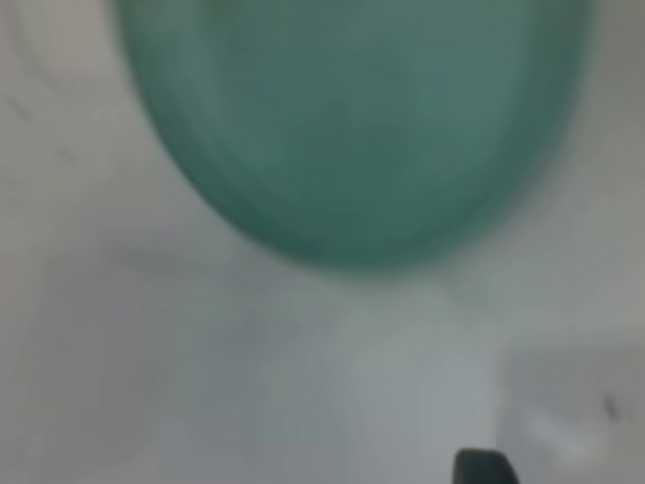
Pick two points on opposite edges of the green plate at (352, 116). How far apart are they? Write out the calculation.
Actual span ≈ 17.0 cm
Opposite edges: (153, 127), (561, 127)
Apparent span = 561 - 153 = 408 px
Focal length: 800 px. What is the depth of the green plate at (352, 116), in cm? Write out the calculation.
Distance = focal length · actual span / apparent span = 800 · 17.0 / 408 = 33.3 cm
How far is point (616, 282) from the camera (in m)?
0.306
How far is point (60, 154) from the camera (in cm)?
36.4
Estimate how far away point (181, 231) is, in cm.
34.7
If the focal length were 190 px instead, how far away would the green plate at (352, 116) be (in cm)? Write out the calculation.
Distance = focal length · actual span / apparent span = 190 · 17.0 / 408 = 7.9 cm
